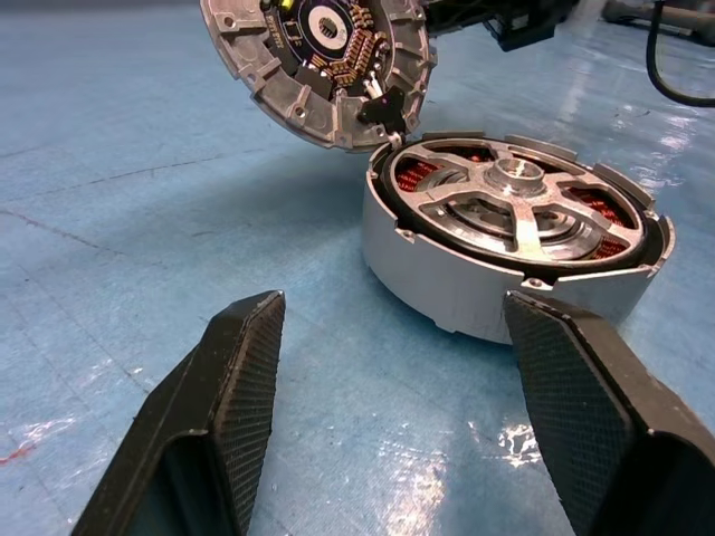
**Question:** what depth is the spot at pixel (229,409) at
Answer in centimeters. A rough figure will do. Answer in JSON.
**Answer:** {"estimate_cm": 7}

**Question:** From where this photo was taken, how far away is the spot at pixel (620,283)? Answer in centimeters. A rough figure will do. Answer in JSON.
**Answer:** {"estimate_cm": 11}

**Question:** Guess how far the spot at pixel (197,352) is from the lens. Answer in centimeters. A rough figure will do. Answer in JSON.
**Answer:** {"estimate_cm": 8}

**Question:** Which has the larger depth value, the spot at pixel (550,331) or the spot at pixel (522,72)? Answer in JSON.
**Answer:** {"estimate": "spot at pixel (522,72)"}

**Question:** Work out which of the spot at pixel (93,371) and the spot at pixel (618,175) is closer to the camera. Answer in JSON.
**Answer:** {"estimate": "spot at pixel (93,371)"}

